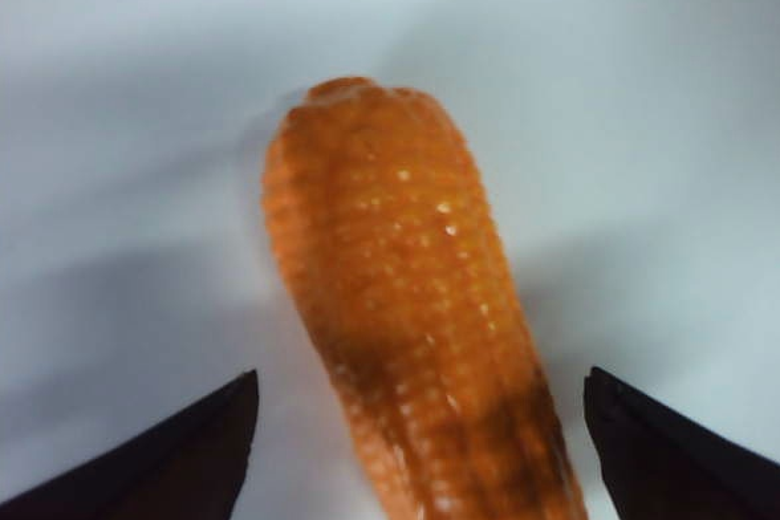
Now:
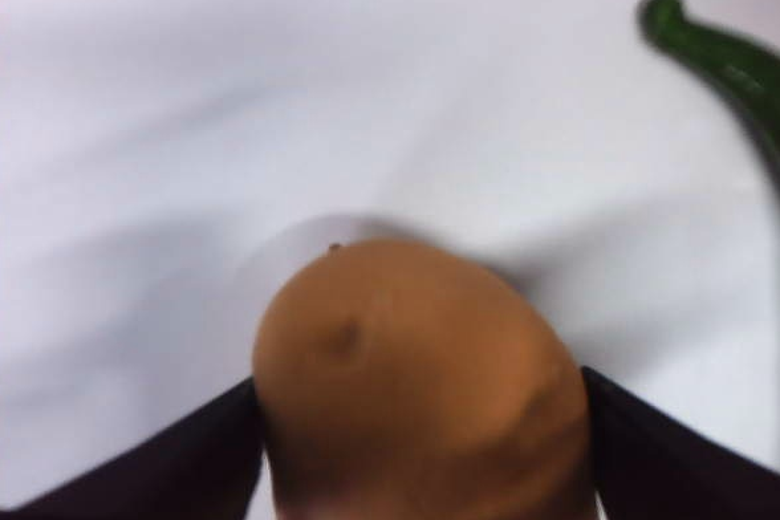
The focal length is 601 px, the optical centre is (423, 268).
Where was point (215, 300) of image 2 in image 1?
out of view
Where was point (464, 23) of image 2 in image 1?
out of view
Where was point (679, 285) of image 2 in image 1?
out of view
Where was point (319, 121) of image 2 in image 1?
out of view
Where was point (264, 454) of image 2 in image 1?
on the gripper
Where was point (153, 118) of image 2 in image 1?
out of view
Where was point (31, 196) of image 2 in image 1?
out of view
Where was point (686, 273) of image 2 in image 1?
out of view
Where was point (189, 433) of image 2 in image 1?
on the gripper
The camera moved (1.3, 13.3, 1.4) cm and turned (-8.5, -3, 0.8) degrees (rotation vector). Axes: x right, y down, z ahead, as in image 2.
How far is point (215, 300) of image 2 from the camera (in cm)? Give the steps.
Same point in image 1: out of view, so can't triangulate
Depth ≈ 16.3 cm
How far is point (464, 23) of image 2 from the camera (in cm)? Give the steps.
Same point in image 1: out of view, so can't triangulate
Depth ≈ 16.4 cm
